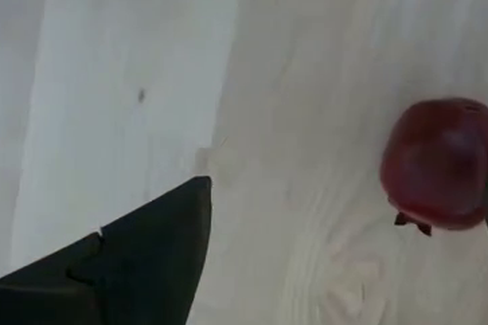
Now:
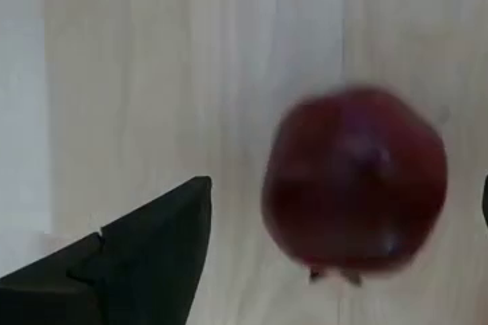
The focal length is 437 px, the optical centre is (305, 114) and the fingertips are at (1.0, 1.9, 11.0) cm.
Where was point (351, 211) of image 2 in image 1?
[448, 178]
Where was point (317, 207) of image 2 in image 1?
[425, 171]
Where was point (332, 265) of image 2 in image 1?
[416, 214]
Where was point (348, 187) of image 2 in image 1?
[450, 163]
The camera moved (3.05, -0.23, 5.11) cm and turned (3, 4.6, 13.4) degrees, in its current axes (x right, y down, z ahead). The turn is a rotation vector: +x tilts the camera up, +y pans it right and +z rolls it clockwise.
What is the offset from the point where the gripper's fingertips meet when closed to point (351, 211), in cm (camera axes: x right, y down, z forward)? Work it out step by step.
Same point in image 1: (448, 178)
Lens distortion: small
With the camera's turn undone = (448, 178) rotated by (-3, -4.6, -13.4) degrees = (424, 169)
Shift in x = 424 − 351 = 73 px
Pixels from centre = 424 − 305 = 119 px
Depth = (focal length × move right − pixels from centre × move ahead) ÷ shift = (437 × 3.05 − 119 × 5.11) ÷ 73 = (1332.85 − 608.09) ÷ 73 = 724.76 ÷ 73 = 9.9 cm
Right of the camera = (x − centre x) × depth ÷ focal length = (351 − 305) × 9.9 ÷ 437 = 1.0 cm
Down from the camera = (y − centre y) × depth ÷ focal length = (211 − 114) × 9.9 ÷ 437 = 2.2 cm
Offset = (right, down, depth) − fingertips = (1.0, 2.2, 9.9) − (1.0, 1.9, 11.0) = (0.0, 0.3, -1.1) cm
Between the fingers? yes
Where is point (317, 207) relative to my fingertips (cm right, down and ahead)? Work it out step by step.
Same point in image 1: (425, 171)
Lens distortion: small
With the camera's turn undone = (425, 171) rotated by (-3, -4.6, -13.4) degrees = (401, 168)
Shift in x = 401 − 317 = 84 px
Pixels from centre = 401 − 305 = 96 px
Depth = (focal length × move right − pixels from centre × move ahead) ÷ shift = (437 × 3.05 − 96 × 5.11) ÷ 84 = (1332.85 − 490.56) ÷ 84 = 842.29 ÷ 84 = 10.0 cm
Right of the camera = (x − centre x) × depth ÷ focal length = (317 − 305) × 10.0 ÷ 437 = 0.3 cm
Down from the camera = (y − centre y) × depth ÷ focal length = (207 − 114) × 10.0 ÷ 437 = 2.1 cm
Offset = (right, down, depth) − fingertips = (0.3, 2.1, 10.0) − (1.0, 1.9, 11.0) = (-0.7, 0.2, -1.0) cm
Between the fingers? yes
